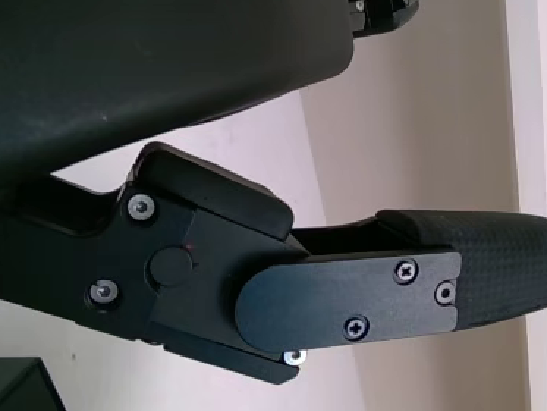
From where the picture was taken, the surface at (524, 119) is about 55.9 cm away.
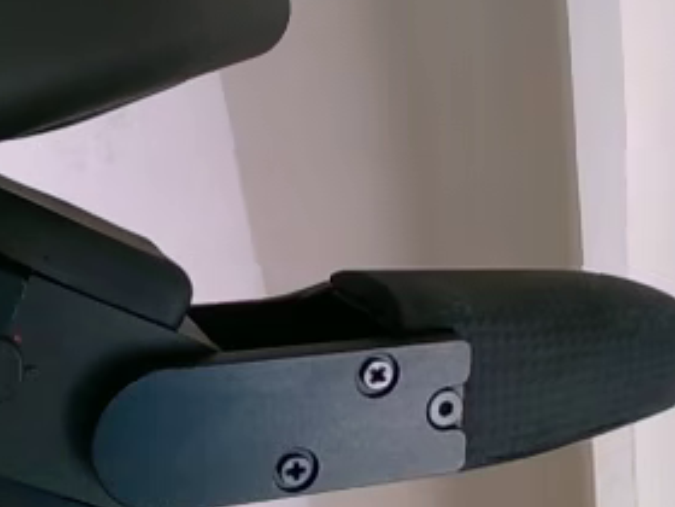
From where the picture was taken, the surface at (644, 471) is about 79.3 cm away.
